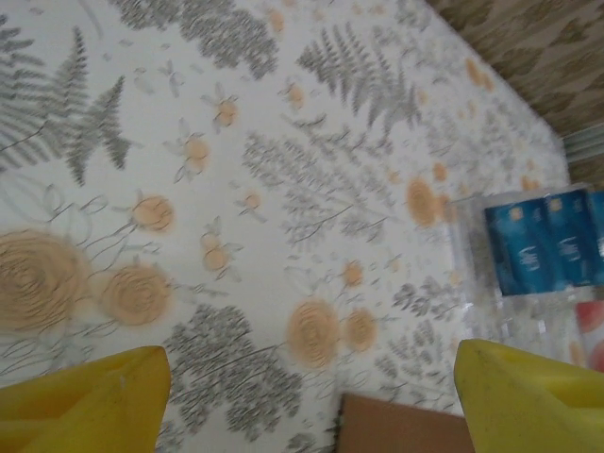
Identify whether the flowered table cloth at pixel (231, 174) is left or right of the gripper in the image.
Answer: Left.
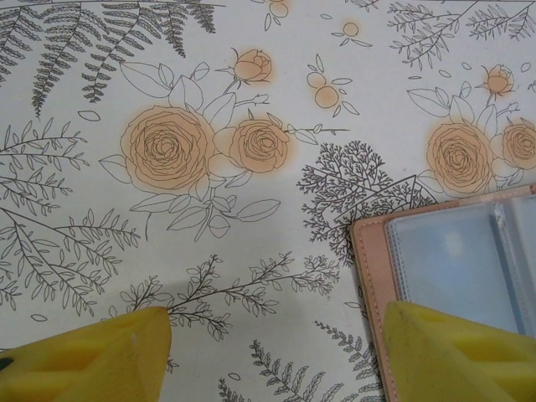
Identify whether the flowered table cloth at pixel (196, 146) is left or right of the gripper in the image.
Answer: Left.
